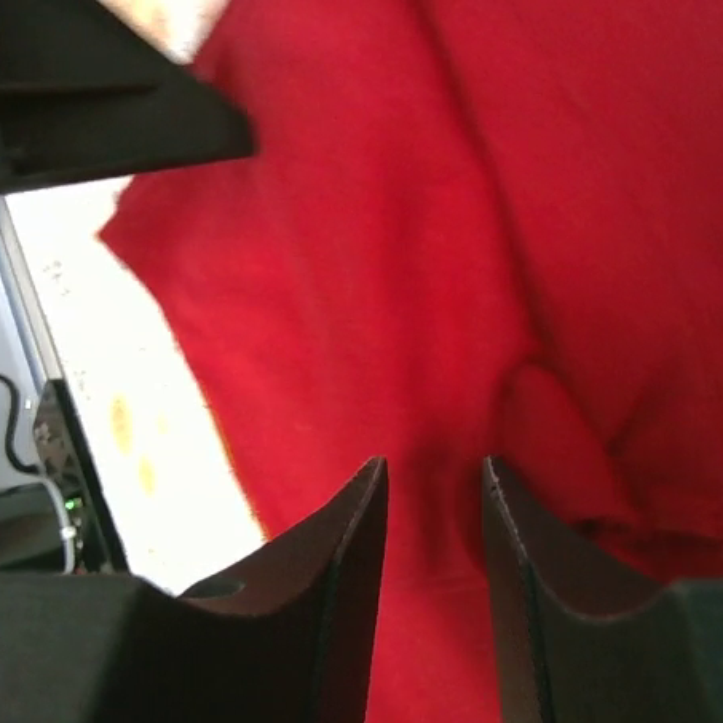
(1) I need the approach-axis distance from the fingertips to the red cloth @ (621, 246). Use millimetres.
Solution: 29 millimetres.
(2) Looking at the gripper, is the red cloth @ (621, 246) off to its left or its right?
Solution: Right.
